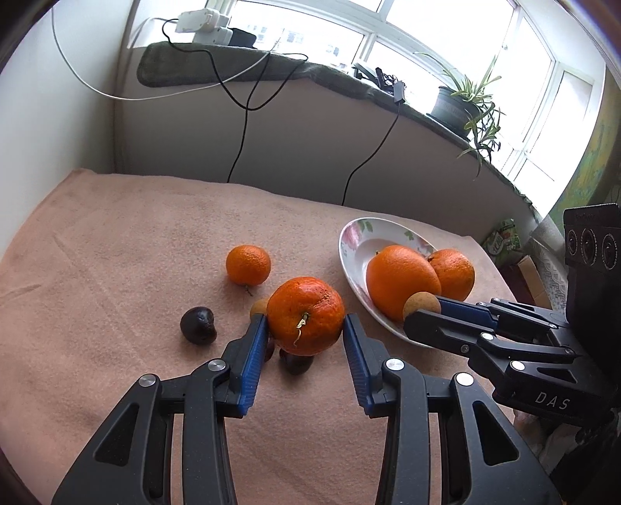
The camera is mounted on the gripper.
**Question:** So which is further, the point at (298, 403) or the point at (216, 376)?
**Answer:** point at (298, 403)

**Question:** What distance is the point at (437, 280) from the camera at, in centimetres? Roughly is fine.
**Answer:** 19

**Question:** Say the depth of the point at (464, 199). Answer in centimetres. Roughly is fine.
**Answer:** 59

